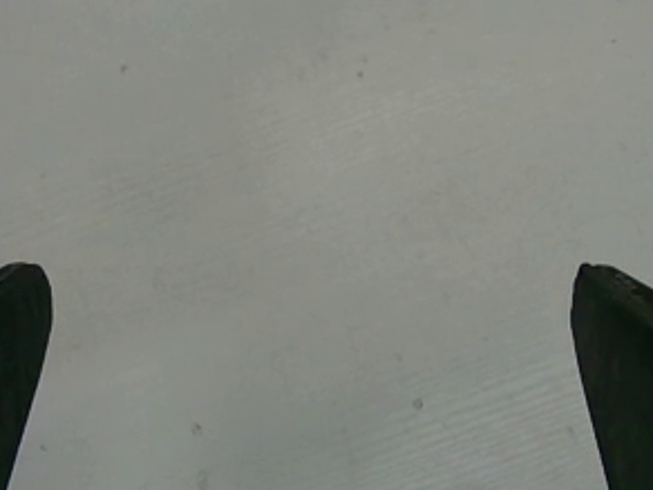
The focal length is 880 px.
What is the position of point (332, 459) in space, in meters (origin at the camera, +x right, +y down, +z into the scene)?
(0.002, 0.088, 0.365)

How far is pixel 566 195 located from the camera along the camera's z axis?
382mm

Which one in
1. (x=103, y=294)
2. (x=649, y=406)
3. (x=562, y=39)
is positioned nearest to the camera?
(x=649, y=406)

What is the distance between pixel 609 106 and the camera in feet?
1.269

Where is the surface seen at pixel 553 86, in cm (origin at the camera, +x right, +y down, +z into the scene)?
(10.1, -7.1, 38.5)

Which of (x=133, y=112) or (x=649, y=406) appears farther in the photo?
(x=133, y=112)

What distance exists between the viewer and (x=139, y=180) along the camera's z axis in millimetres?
364

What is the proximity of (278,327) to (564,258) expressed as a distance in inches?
5.02

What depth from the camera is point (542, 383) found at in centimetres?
37.6

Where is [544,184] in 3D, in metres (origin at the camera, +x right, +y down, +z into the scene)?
(0.096, -0.027, 0.381)

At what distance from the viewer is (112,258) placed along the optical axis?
36.1cm

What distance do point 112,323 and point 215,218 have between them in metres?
0.060

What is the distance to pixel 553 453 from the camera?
1.228 ft

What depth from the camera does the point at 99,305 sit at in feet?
1.179

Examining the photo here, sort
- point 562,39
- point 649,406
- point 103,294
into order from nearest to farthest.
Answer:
point 649,406
point 103,294
point 562,39

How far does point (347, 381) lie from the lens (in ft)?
1.206

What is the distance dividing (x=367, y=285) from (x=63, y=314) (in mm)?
125

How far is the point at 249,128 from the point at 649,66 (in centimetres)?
18.4

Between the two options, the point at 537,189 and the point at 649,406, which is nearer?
the point at 649,406

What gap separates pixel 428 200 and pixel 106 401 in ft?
0.514

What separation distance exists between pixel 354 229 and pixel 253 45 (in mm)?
90

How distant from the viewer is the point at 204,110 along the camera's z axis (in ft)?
1.208
